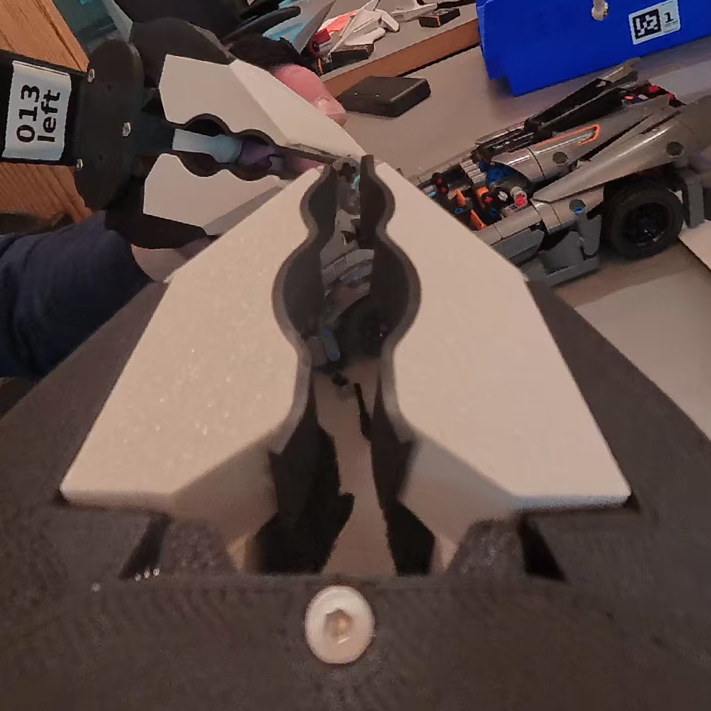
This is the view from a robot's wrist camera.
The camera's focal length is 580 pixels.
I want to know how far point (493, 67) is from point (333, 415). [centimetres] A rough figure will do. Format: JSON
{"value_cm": 39}

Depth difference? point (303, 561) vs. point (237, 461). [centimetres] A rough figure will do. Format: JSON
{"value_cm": 22}

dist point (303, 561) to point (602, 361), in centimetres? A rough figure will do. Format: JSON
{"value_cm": 23}

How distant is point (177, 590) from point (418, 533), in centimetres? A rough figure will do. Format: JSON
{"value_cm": 23}

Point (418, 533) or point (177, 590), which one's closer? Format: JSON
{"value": "point (177, 590)"}

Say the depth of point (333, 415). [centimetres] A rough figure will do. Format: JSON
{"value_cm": 34}

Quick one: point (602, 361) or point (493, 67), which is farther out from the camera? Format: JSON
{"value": "point (493, 67)"}

